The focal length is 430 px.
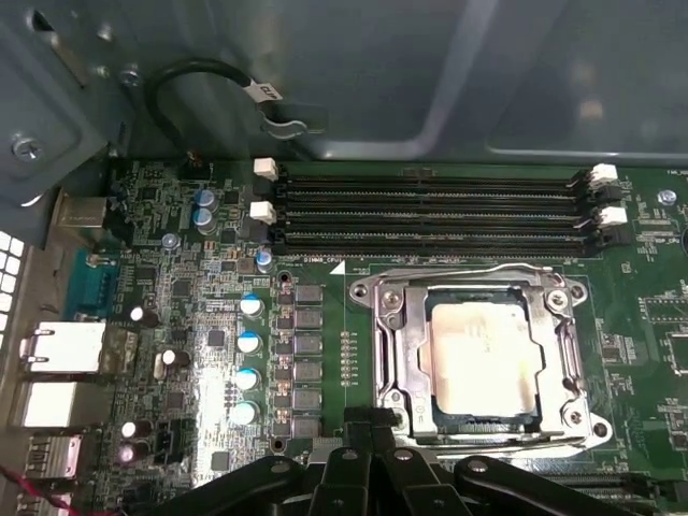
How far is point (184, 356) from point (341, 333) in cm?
6.3

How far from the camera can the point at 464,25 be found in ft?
0.439

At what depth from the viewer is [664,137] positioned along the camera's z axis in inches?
7.38

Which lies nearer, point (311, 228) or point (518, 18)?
point (518, 18)

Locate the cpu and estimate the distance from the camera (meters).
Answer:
(483, 367), 0.167 meters

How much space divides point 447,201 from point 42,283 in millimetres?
164

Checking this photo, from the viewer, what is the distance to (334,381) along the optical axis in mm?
171

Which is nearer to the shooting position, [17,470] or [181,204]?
[17,470]

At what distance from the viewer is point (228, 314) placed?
0.584 feet

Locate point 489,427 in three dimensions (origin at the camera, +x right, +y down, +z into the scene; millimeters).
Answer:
(57, 64, 164)

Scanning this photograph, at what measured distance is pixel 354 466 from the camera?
0.107m

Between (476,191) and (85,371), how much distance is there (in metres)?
0.172

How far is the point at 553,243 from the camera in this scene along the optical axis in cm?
18.9

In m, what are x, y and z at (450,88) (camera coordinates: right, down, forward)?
(0.041, -0.066, 0.160)

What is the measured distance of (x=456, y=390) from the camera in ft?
0.540

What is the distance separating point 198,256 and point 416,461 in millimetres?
124

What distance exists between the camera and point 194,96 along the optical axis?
6.29 inches

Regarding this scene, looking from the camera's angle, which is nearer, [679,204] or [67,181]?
[67,181]
